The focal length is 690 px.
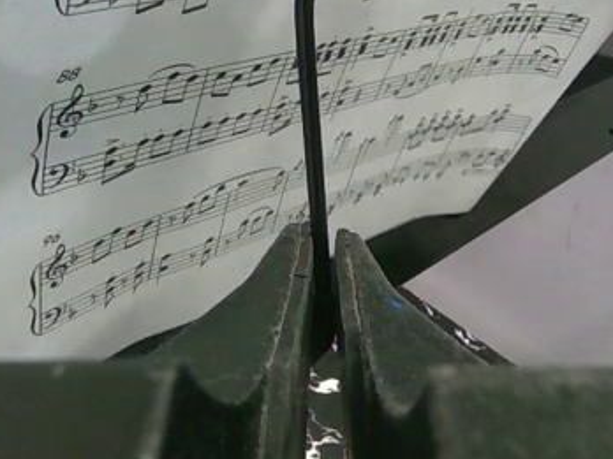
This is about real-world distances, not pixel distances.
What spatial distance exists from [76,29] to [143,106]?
2.5 centimetres

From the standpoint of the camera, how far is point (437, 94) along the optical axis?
7.87 inches

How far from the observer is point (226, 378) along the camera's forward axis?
72 mm

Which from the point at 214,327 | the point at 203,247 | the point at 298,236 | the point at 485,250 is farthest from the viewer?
the point at 485,250

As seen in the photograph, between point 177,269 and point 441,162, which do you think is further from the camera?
point 441,162

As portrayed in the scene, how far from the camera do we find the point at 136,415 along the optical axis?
36mm

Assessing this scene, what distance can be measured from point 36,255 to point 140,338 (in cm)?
5.5

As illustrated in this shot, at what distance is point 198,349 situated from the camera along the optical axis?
8.5cm

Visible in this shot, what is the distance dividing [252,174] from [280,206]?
2.3cm

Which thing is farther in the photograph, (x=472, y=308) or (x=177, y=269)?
(x=472, y=308)

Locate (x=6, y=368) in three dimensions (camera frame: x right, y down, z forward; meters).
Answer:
(-0.015, 0.007, 0.035)

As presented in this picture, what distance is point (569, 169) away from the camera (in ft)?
1.026

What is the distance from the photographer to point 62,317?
0.505 feet

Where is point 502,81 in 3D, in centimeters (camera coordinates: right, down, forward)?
(6.3, -4.7, 21.4)

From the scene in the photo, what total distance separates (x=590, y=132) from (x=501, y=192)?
0.291ft

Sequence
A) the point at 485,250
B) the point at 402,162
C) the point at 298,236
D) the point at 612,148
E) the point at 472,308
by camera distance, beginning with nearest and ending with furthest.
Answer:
the point at 298,236 → the point at 402,162 → the point at 612,148 → the point at 485,250 → the point at 472,308

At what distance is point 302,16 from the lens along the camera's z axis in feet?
0.379

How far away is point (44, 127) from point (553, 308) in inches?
30.11

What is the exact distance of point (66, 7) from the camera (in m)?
0.094

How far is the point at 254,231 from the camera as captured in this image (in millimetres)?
183

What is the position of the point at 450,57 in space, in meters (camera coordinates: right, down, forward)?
(0.040, -0.048, 0.189)

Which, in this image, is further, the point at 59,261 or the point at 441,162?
the point at 441,162

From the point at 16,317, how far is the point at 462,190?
0.521ft
